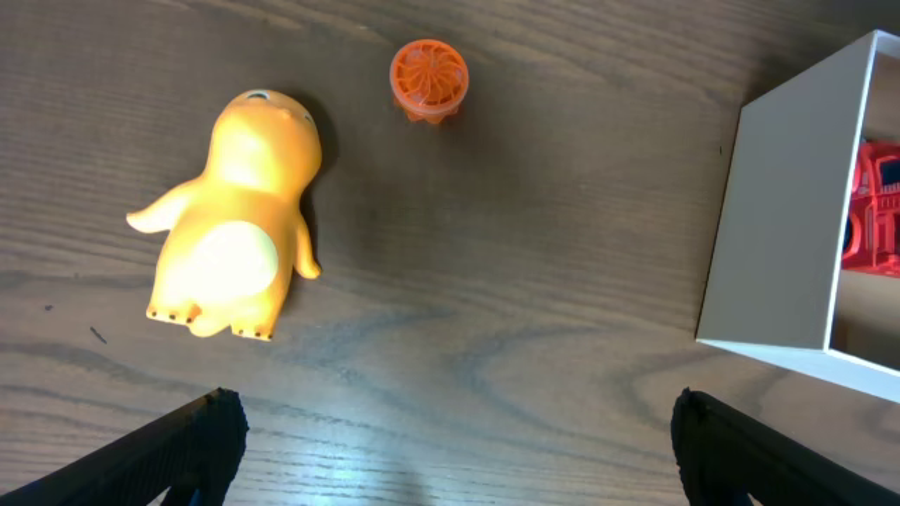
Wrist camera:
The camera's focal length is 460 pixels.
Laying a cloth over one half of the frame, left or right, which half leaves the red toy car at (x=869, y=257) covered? right
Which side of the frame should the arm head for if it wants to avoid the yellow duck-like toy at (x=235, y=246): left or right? right
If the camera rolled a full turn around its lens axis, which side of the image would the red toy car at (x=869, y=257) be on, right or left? right
